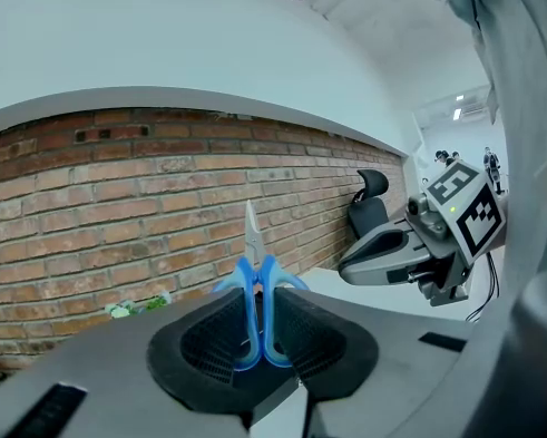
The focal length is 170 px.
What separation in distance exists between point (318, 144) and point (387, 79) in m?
3.008

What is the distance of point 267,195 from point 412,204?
535 mm

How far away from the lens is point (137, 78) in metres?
0.261

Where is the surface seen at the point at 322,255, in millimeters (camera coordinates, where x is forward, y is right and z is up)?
(897, 267, -200)

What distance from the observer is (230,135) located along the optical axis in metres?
0.581

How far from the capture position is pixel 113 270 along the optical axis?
1.129ft

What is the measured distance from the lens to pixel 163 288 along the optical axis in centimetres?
42.9

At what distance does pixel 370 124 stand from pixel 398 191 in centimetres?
142.1

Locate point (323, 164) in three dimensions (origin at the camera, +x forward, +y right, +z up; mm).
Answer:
(944, 298, 317)

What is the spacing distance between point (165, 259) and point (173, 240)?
6.2 centimetres

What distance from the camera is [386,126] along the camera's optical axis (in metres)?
1.498

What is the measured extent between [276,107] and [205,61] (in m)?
0.301

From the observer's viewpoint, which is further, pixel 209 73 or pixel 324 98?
pixel 324 98

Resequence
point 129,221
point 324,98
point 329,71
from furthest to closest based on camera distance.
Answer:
point 329,71 > point 324,98 > point 129,221

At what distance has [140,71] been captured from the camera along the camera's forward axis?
0.861ft

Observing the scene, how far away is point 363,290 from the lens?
562 mm

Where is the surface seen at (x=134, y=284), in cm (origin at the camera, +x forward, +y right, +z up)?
(37.8, -39.7, -19.9)

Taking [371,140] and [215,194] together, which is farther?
[371,140]

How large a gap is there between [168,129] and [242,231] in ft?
1.427

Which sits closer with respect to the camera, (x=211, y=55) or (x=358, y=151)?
(x=211, y=55)

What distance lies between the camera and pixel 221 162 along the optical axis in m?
0.559

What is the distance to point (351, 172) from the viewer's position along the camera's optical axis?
1.164 m

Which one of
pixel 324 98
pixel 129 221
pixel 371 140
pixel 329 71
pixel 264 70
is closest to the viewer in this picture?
pixel 129 221
